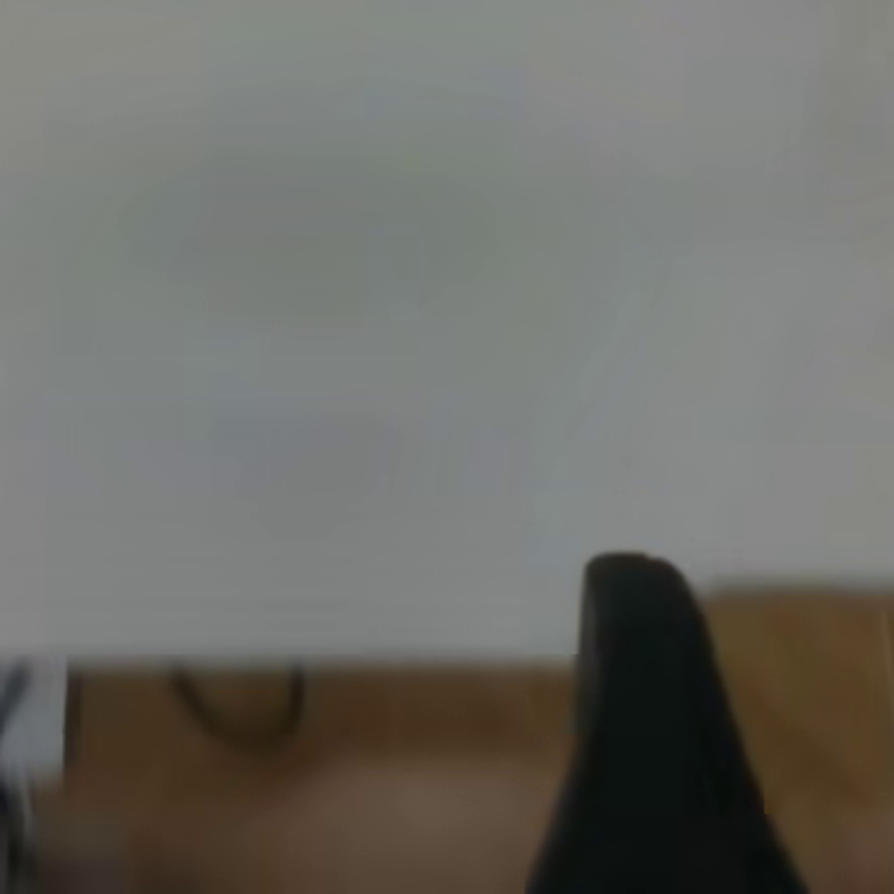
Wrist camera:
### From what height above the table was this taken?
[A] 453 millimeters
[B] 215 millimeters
A

